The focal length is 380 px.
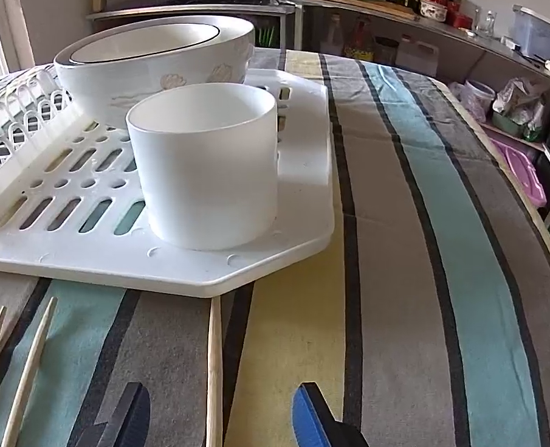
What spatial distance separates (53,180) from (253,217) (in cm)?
15.5

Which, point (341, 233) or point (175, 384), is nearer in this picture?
point (175, 384)

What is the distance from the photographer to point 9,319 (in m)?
0.146

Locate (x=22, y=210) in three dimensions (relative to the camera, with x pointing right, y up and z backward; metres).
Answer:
(-0.158, 0.015, -0.200)

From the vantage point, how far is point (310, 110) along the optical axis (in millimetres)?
299

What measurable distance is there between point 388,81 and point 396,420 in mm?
408

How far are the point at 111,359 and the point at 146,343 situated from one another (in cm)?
1.7

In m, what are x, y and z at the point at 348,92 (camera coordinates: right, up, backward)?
(0.082, 0.144, -0.386)

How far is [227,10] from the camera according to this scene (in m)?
1.015

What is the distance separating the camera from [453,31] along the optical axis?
3.203 feet

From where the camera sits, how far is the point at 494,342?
0.161 m

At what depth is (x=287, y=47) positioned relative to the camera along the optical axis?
1.090 metres

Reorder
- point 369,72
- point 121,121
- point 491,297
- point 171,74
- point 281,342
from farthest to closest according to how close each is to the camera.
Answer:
point 369,72 > point 121,121 > point 171,74 > point 491,297 > point 281,342

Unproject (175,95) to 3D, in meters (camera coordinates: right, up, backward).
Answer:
(-0.048, 0.068, -0.182)

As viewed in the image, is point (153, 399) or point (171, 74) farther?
point (171, 74)

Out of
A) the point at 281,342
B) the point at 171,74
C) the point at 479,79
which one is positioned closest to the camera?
the point at 281,342

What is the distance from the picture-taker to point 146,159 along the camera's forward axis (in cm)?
15.0

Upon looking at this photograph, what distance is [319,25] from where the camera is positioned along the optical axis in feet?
4.127

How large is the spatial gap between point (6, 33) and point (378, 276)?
4.298ft

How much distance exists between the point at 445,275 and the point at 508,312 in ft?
0.145

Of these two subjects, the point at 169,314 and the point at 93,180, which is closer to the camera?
the point at 169,314

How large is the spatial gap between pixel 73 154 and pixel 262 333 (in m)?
0.206

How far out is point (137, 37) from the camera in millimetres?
293
